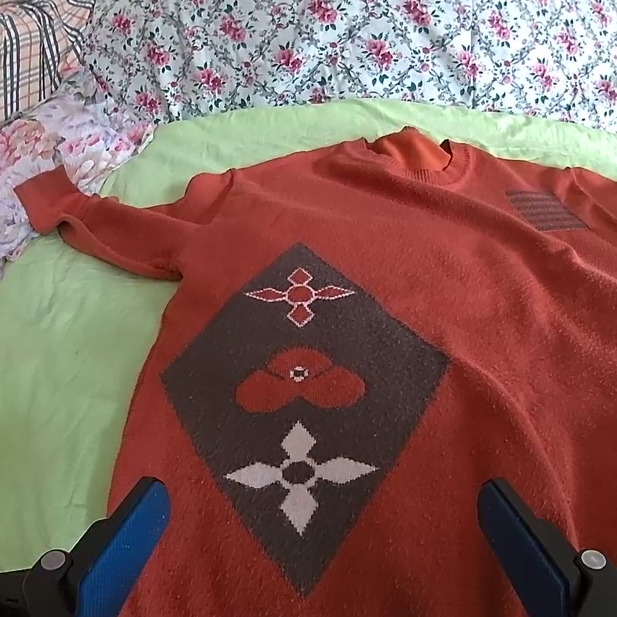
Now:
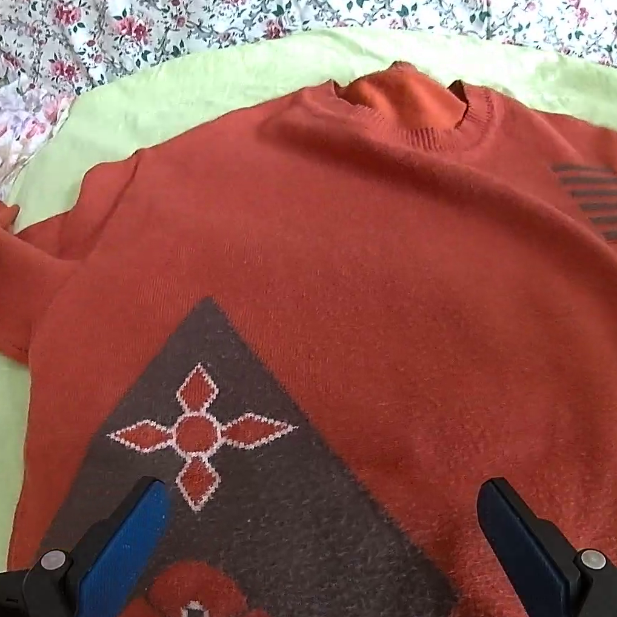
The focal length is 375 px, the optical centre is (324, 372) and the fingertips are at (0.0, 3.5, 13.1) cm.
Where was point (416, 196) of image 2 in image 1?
[416, 205]
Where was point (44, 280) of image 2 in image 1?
[180, 229]
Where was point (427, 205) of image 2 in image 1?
[423, 209]
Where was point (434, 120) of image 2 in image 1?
[429, 165]
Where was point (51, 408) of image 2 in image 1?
[199, 284]
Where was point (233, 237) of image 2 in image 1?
[312, 216]
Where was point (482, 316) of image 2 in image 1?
[453, 257]
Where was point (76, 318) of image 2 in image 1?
[212, 246]
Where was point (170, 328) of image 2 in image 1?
[279, 252]
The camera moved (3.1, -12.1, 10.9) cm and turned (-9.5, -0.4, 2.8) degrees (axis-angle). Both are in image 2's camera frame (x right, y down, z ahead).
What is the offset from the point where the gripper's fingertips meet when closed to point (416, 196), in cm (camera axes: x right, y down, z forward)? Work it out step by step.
In image 1: (416, 205)
Lens distortion: too large to triangulate
Depth ≈ 19.1 cm
Right of the camera ≈ 5.2 cm
Down from the camera ≈ -9.9 cm
From the fingertips = (right, down, depth) − fingertips = (5.2, -9.9, 19.1) − (0.0, 3.5, 13.1) = (5.2, -13.4, 6.0) cm
Between the fingers? no
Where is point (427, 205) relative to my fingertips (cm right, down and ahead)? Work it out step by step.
In image 1: (423, 209)
Lens distortion: too large to triangulate
Depth ≈ 18.7 cm
Right of the camera ≈ 5.7 cm
Down from the camera ≈ -9.2 cm
From the fingertips = (right, down, depth) − fingertips = (5.7, -9.2, 18.7) − (0.0, 3.5, 13.1) = (5.7, -12.7, 5.6) cm
Between the fingers? no
